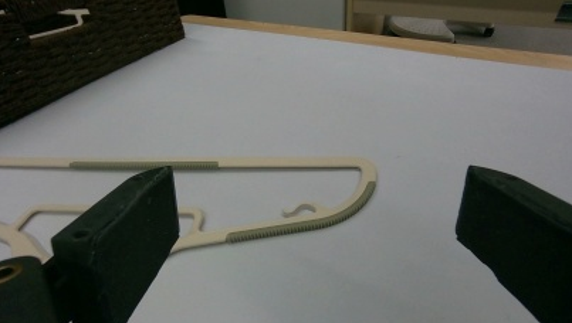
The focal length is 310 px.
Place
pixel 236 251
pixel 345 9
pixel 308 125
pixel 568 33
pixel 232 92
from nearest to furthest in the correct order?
pixel 236 251, pixel 308 125, pixel 232 92, pixel 345 9, pixel 568 33

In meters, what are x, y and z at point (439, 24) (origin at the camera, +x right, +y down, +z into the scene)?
(0.859, -0.768, 1.700)

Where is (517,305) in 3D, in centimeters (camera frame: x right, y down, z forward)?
(12.6, 7.9, 16.7)

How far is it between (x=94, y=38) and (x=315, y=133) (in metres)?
0.340

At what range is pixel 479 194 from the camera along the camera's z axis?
0.084 m

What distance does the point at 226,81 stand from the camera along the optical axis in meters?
0.401

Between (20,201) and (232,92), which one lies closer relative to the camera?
(20,201)

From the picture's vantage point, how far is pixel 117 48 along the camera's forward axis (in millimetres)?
443

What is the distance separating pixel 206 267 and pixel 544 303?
0.178 meters

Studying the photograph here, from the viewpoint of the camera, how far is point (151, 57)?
19.25 inches

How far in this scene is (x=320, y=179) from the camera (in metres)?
0.253

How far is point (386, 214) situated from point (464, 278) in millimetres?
61

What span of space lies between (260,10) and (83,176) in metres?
1.582

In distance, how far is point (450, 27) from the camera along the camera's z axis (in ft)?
5.843

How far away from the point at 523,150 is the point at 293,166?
193 millimetres

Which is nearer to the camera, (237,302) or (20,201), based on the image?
(237,302)

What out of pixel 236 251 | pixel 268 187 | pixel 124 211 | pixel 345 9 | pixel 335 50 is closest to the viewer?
pixel 124 211

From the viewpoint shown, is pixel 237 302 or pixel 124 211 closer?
pixel 124 211

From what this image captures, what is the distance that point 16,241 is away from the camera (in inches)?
9.16

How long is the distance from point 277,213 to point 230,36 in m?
0.400

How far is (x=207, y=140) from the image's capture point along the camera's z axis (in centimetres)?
30.8

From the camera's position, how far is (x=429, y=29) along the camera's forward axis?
1.674m

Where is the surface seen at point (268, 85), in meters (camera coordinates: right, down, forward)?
(-0.021, -0.094, 0.382)
